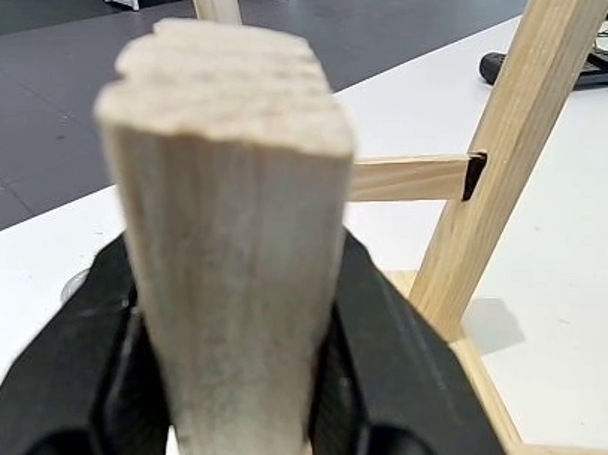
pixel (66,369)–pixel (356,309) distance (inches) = 1.5
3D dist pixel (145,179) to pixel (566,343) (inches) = 13.3
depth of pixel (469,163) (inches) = 8.4
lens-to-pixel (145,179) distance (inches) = 1.9
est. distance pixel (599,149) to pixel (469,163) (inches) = 16.5
